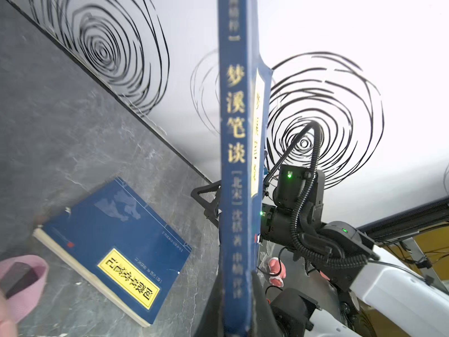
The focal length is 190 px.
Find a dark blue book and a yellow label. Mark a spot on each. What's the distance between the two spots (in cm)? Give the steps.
Dark blue book: pixel (109, 235), depth ~ 27.6 cm
Yellow label: pixel (117, 267), depth ~ 26.3 cm
Offset in the image plane ~ 4.2 cm
Depth offset = 27.6 - 26.3 = 1.3 cm
Straight-line distance = sqrt(offset in the image plane**2 + depth offset**2) = sqrt(4.2**2 + 1.3**2) = 4.4 cm
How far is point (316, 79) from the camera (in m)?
0.374
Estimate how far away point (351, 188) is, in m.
0.502
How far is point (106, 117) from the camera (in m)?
0.378
